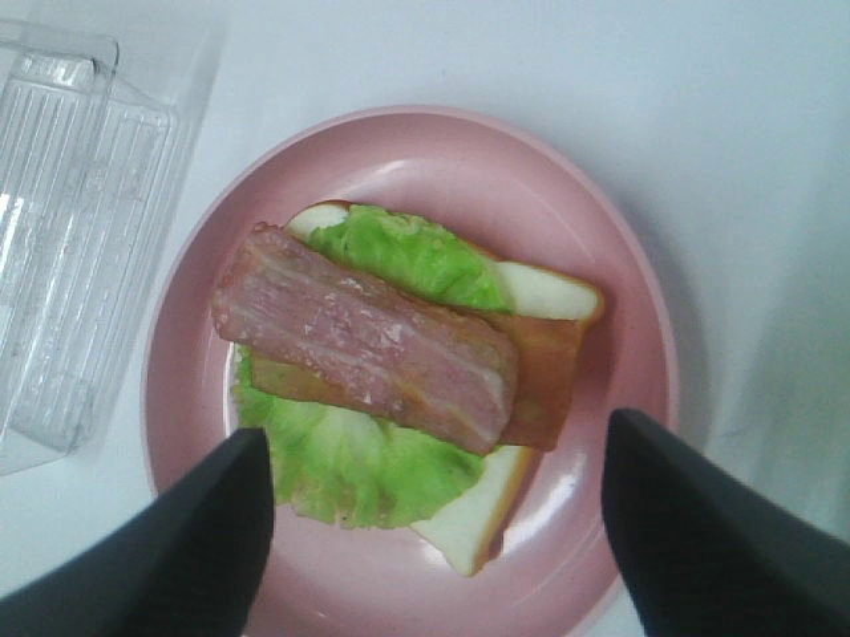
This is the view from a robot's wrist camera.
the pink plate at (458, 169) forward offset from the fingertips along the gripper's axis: 15 cm.
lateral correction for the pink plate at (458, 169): Right.
